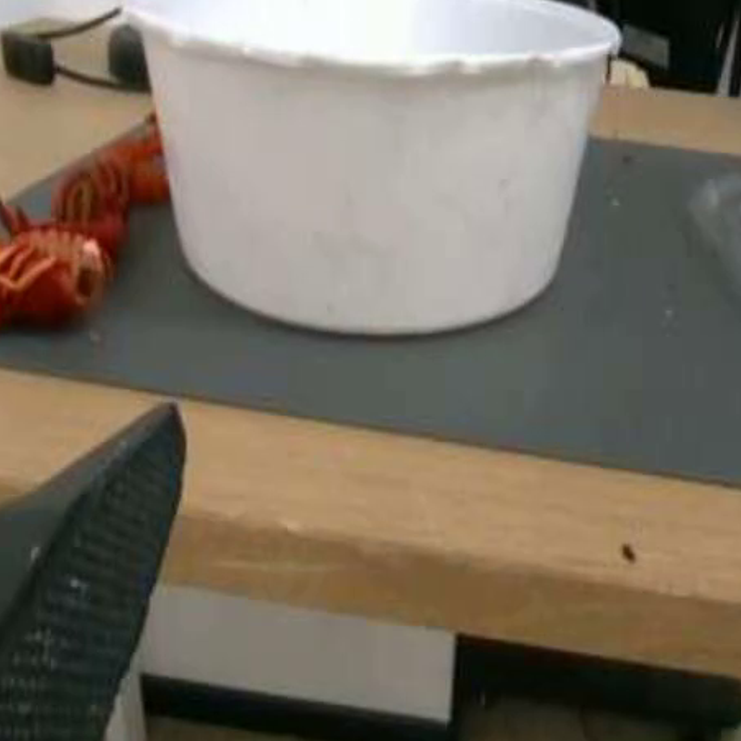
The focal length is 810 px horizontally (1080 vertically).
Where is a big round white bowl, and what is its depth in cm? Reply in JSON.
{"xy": [377, 132], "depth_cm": 28.8}
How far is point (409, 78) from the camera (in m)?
0.279
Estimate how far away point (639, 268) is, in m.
0.413
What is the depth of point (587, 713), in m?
1.265
